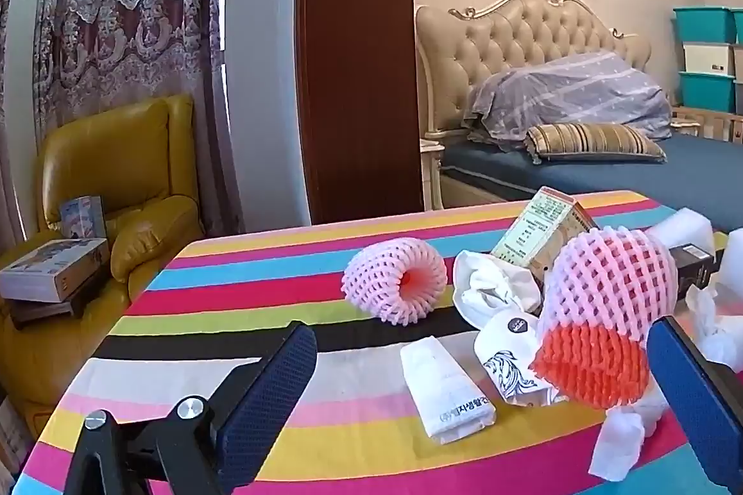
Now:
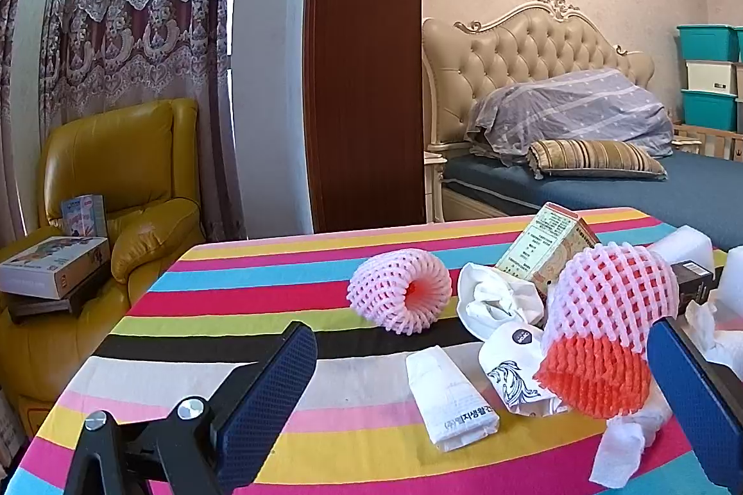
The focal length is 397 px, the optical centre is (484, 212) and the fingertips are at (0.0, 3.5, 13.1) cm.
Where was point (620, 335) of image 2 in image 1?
[617, 323]
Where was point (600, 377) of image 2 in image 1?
[597, 367]
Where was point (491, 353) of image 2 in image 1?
[487, 343]
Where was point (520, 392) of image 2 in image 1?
[516, 382]
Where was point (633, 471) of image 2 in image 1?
[633, 462]
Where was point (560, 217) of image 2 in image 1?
[555, 201]
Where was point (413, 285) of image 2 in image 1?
[407, 274]
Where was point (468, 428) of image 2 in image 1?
[464, 420]
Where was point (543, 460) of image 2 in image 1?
[541, 452]
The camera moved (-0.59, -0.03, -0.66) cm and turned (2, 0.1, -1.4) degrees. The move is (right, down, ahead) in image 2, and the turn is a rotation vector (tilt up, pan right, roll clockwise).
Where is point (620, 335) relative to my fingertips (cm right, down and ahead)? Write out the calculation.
In image 1: (617, 323)
Lens distortion: small
With the camera's turn undone = (617, 323) rotated by (-2, -0.1, 1.4) degrees = (615, 341)
Disparity in y = 341 - 335 = 6 px, too small to triangulate
Depth by eye: about 20.7 cm
Right of the camera: about 7.6 cm
Down from the camera: about 6.9 cm
Offset = (right, down, depth) - fingertips = (7.6, 6.9, 20.7) - (0.0, 3.5, 13.1) = (7.6, 3.4, 7.6) cm
If I closed now, would that point be between the fingertips? no
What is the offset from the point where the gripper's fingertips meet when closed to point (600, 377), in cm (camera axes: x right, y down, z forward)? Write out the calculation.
In image 1: (597, 367)
Lens distortion: too large to triangulate
Depth by eye: about 20.1 cm
Right of the camera: about 6.5 cm
Down from the camera: about 9.2 cm
Offset = (right, down, depth) - fingertips = (6.5, 9.2, 20.1) - (0.0, 3.5, 13.1) = (6.5, 5.7, 7.0) cm
If I closed now, would that point be between the fingertips? no
